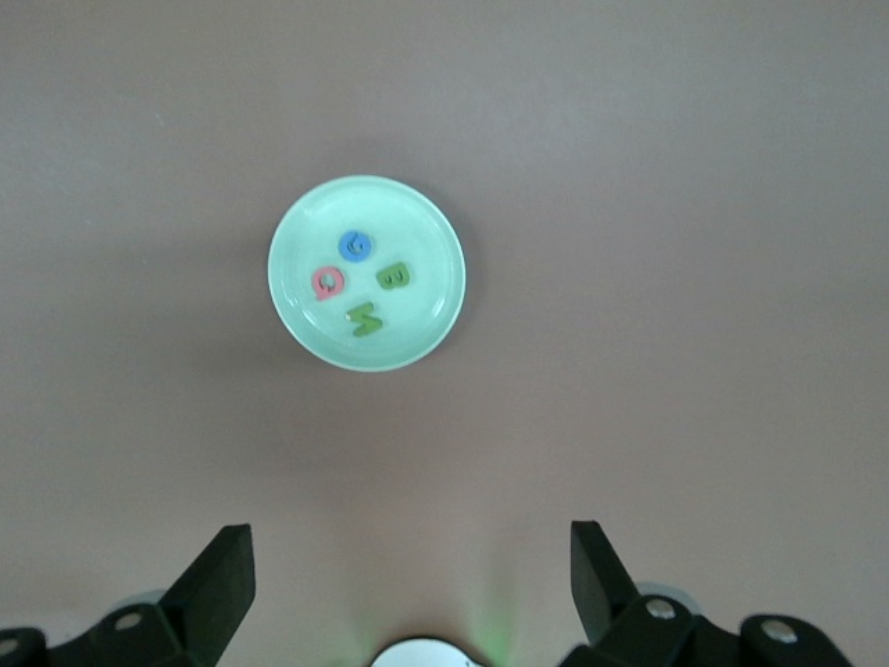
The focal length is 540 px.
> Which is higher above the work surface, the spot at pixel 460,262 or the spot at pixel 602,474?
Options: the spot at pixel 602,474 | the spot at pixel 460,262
the spot at pixel 460,262
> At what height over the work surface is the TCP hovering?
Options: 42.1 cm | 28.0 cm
42.1 cm
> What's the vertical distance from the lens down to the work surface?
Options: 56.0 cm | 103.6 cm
56.0 cm
